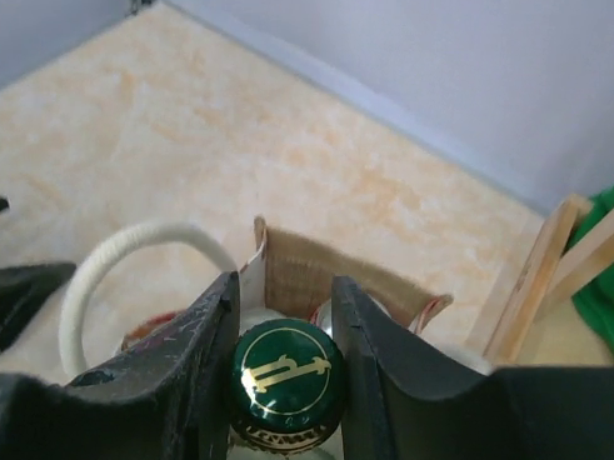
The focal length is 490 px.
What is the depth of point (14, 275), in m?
0.318
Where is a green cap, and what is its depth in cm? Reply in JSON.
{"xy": [289, 369], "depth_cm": 10.8}
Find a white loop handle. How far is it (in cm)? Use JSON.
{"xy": [135, 238], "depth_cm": 19.9}
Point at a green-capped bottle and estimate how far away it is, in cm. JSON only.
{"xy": [285, 400], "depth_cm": 10.5}
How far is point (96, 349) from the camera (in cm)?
41.5
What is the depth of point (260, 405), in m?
0.104
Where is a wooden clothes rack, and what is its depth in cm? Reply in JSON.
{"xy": [555, 273], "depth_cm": 44.5}
